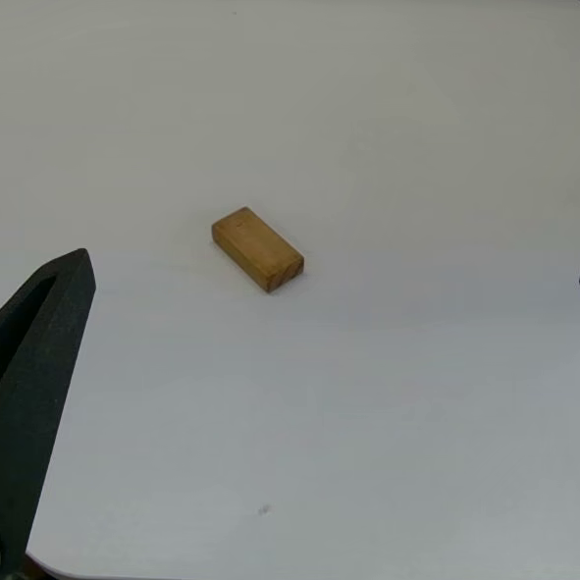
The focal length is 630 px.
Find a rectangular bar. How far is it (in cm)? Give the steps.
Position in the image: (256, 248)
Edge pixels: (239, 267), (274, 231)
Span in the image = sqrt((274 - 239)**2 + (267 - 231)**2) = 50 px
Real span ~ 3.2 cm
Depth = focal length * real span / span in the image = 630 * 3.2 / 50 = 40.3 cm
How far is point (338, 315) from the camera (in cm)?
38.2
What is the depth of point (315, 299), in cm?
39.0
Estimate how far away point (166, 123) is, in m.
0.51
